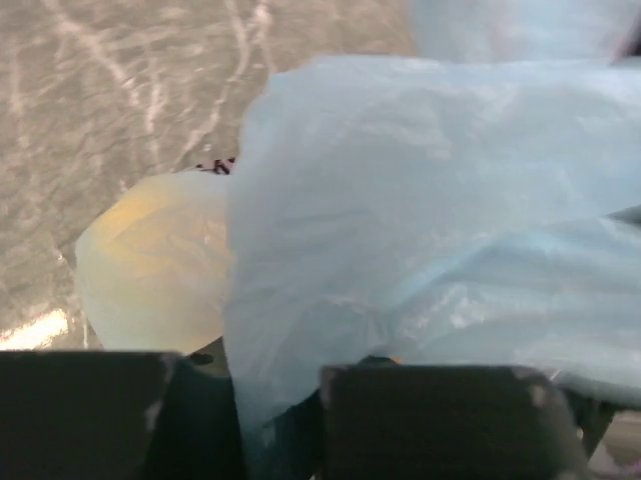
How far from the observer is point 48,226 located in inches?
9.45

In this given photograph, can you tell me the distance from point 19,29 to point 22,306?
0.605 feet

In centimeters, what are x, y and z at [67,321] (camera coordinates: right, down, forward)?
(-15.1, 4.8, 23.3)

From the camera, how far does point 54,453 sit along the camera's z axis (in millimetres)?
29

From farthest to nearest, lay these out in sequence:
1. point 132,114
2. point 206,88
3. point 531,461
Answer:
1. point 206,88
2. point 132,114
3. point 531,461

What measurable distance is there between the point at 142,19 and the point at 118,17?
0.055 feet

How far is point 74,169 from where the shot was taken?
0.832 feet

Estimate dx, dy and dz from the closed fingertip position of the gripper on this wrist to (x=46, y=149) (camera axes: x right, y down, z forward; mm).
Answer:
(-169, -78, 100)

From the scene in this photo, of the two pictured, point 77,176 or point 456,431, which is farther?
point 77,176

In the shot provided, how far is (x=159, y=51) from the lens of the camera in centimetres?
29.8

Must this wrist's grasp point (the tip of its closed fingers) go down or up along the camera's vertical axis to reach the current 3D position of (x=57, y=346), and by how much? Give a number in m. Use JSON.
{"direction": "down", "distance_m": 0.044}

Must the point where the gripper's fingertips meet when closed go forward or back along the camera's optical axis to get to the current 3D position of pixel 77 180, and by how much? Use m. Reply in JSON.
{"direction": "forward", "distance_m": 0.104}

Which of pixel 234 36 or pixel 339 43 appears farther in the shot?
pixel 339 43

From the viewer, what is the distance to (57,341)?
0.229 metres

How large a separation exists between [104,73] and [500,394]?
12.78 inches

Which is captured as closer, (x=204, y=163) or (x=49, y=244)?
(x=49, y=244)

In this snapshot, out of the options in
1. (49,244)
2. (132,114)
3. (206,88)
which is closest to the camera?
(49,244)

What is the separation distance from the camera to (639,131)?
14.1 centimetres

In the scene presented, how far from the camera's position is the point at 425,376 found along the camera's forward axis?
0.033m

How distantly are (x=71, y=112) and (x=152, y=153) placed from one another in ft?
0.185

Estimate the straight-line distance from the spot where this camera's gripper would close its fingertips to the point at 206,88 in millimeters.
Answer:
226

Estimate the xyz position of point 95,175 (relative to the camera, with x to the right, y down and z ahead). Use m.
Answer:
(-0.149, -0.045, 0.259)

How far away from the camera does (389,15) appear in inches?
16.52

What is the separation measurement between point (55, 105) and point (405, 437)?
1.017 ft

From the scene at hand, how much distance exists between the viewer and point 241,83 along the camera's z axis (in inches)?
12.68

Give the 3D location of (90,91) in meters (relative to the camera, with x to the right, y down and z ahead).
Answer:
(-0.159, -0.105, 0.269)

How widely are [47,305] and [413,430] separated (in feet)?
0.864
